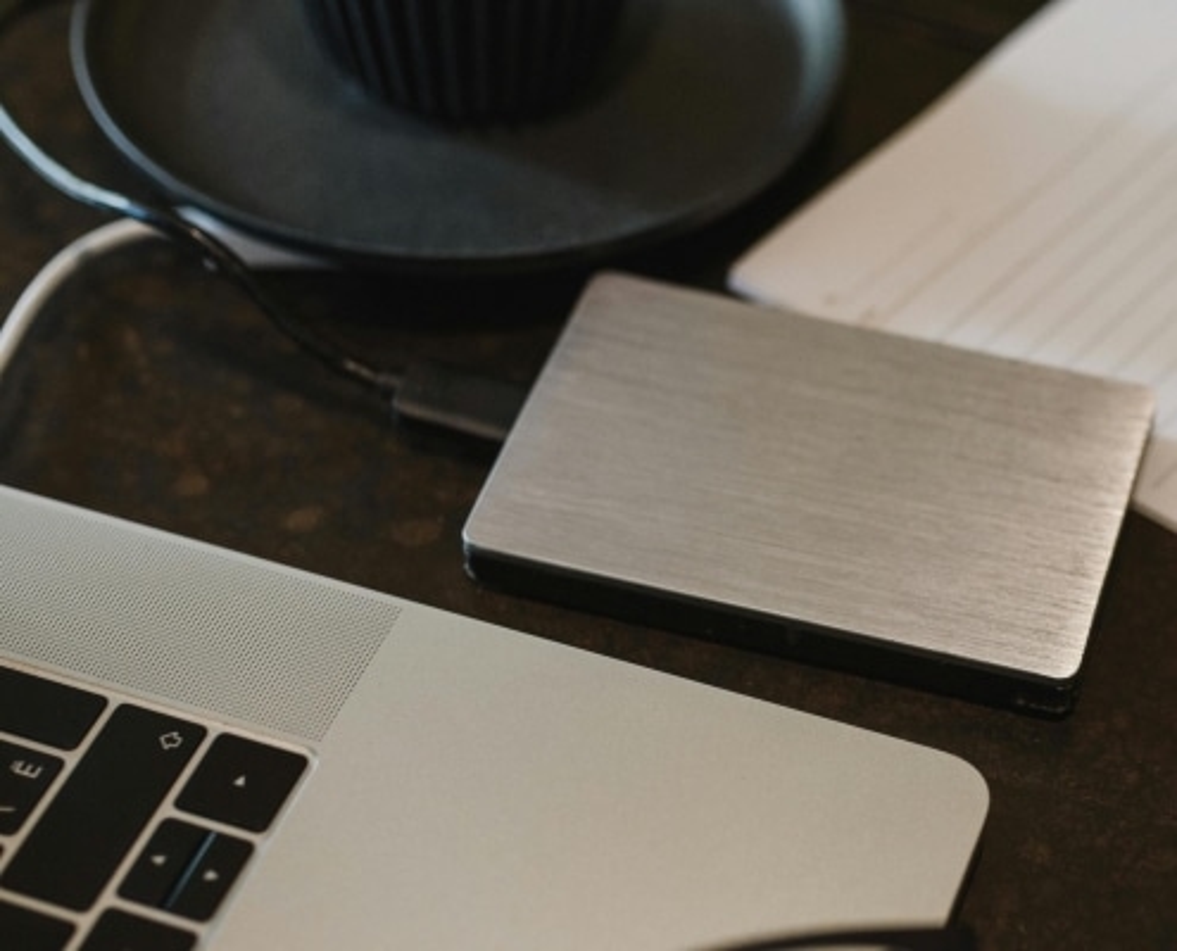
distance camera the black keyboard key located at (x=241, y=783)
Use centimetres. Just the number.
39.2
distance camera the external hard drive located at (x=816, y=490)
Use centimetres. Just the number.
43.1
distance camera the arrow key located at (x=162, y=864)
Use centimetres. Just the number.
38.2
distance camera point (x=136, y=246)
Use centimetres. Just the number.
50.5
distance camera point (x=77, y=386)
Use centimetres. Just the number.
47.8
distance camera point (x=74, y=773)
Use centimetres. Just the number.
39.3
